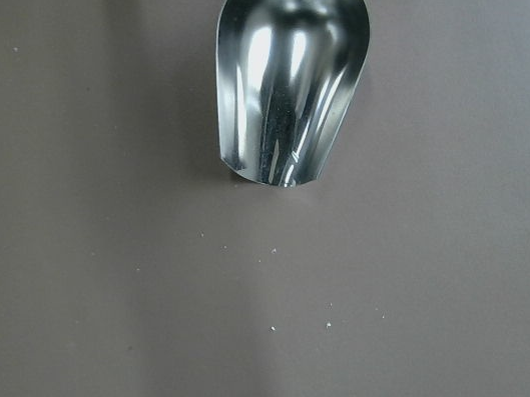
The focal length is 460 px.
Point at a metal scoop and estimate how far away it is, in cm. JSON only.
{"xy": [293, 73], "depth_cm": 30.7}
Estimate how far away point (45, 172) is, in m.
0.35
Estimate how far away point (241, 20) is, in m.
0.30
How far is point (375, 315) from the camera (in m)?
0.32
